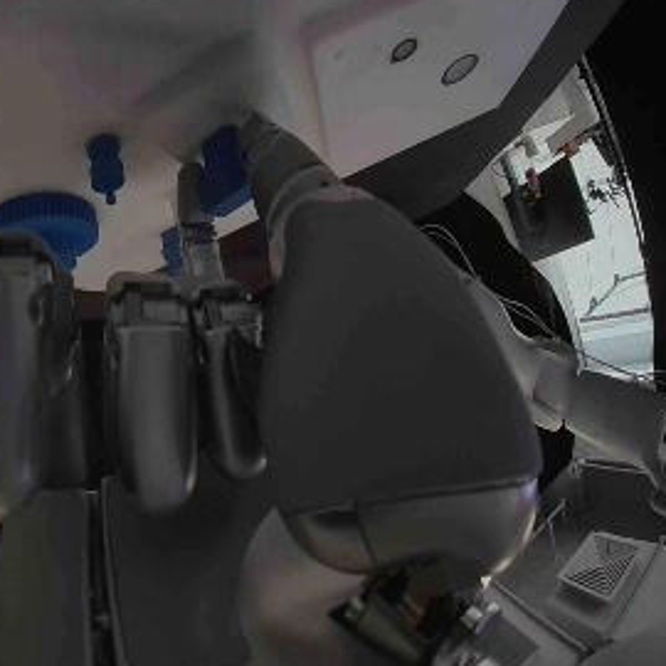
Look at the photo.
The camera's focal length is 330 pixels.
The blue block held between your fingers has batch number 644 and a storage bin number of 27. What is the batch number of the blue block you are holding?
Batch number 644.
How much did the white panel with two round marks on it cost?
Can't tell from the photo.
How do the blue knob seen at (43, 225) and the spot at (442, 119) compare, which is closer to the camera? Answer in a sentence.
The blue knob seen at (43, 225) is the nearer one.
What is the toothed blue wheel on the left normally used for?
It is normally used to mesh with other toothed parts and pass on rotation.
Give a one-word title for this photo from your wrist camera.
Grasping
